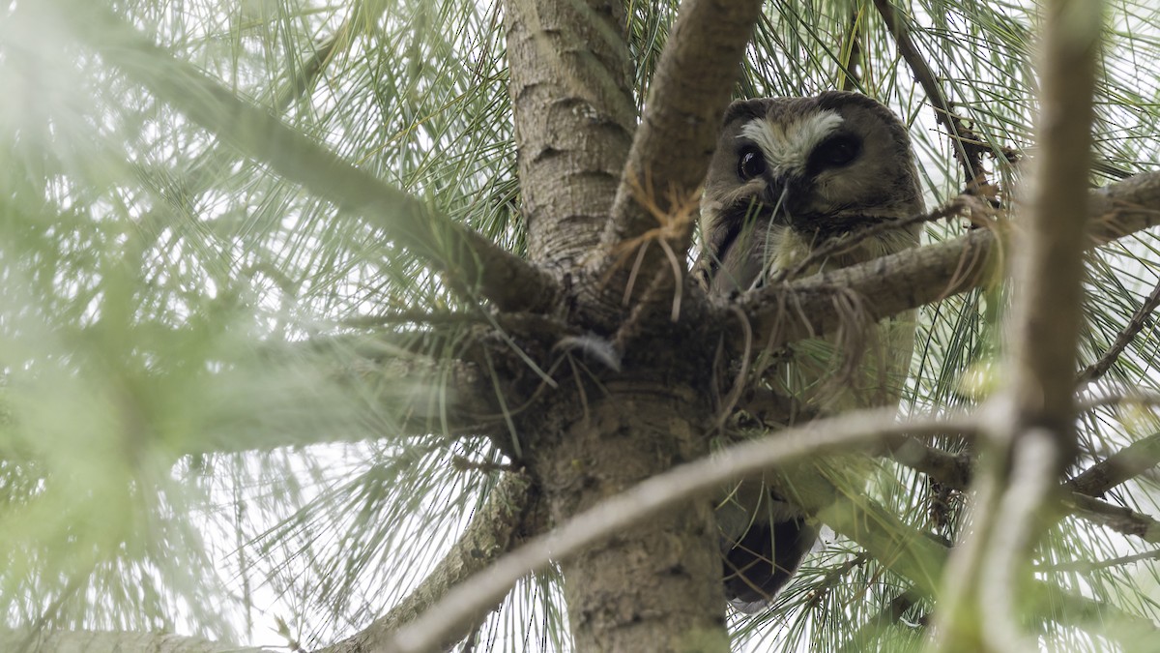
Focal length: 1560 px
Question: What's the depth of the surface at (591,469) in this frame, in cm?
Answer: 37.3 cm

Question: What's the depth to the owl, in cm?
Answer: 54.3 cm

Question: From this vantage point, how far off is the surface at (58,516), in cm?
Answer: 32.6 cm

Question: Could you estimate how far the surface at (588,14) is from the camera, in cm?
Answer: 42.2 cm

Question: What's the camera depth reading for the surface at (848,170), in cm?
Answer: 57.4 cm

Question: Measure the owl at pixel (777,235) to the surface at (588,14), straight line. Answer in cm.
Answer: 14.8 cm

